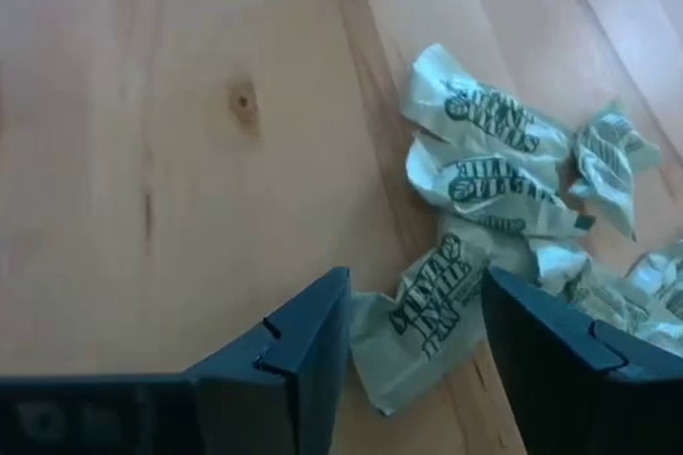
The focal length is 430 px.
Query: Does reaching the green packet at (x=462, y=108) mean moving the hand left or right?
Result: right
